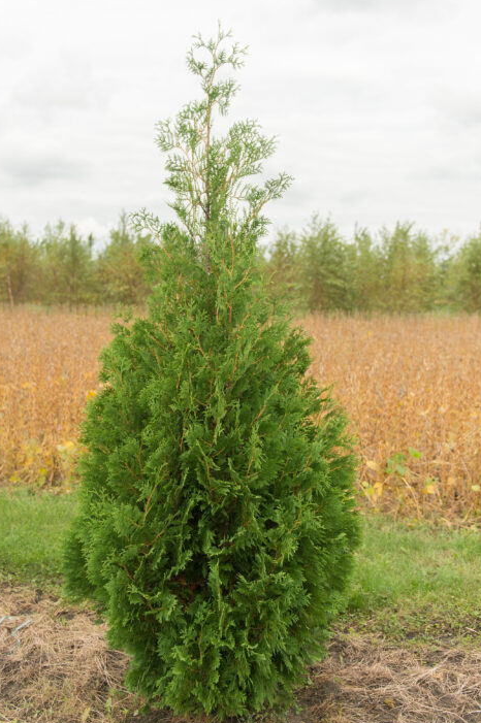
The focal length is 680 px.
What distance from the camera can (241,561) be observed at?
2.70 metres

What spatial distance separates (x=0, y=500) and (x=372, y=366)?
18.5 ft

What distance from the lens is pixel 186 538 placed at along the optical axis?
104 inches

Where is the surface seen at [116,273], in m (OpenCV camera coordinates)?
(-4.99, -3.52, 26.82)

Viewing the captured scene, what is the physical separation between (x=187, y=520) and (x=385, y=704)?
4.41ft

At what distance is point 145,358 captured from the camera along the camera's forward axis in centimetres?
284

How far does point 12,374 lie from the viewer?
8.54 m

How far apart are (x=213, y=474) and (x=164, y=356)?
0.52 metres

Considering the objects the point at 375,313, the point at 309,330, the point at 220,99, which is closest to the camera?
the point at 220,99

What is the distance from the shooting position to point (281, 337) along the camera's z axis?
2.83 meters

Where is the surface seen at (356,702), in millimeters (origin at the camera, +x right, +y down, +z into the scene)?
(522, 1540, 3115)

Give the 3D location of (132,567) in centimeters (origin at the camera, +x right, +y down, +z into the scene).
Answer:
(-43, 81, 267)

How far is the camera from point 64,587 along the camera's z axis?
309 centimetres

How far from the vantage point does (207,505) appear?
265 cm

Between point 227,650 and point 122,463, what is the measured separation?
0.85 meters

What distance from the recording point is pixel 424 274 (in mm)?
26034

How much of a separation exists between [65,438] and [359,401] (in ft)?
10.5

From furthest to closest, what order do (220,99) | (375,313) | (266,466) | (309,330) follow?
(375,313) > (309,330) > (220,99) > (266,466)

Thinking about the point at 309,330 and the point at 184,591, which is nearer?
the point at 184,591

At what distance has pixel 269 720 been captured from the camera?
296 centimetres

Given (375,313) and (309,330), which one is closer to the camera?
(309,330)

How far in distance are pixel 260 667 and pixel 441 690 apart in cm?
106
